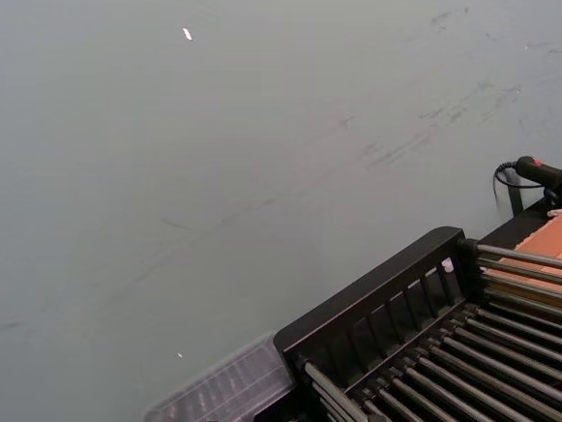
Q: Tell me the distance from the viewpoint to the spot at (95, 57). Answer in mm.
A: 342 mm
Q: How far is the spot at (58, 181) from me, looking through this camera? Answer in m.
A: 0.371 m
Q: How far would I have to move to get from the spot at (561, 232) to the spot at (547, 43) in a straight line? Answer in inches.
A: 12.4 in
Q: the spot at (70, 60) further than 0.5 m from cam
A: no
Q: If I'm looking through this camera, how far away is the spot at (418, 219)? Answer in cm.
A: 53.9 cm
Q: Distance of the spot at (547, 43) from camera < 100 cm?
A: yes
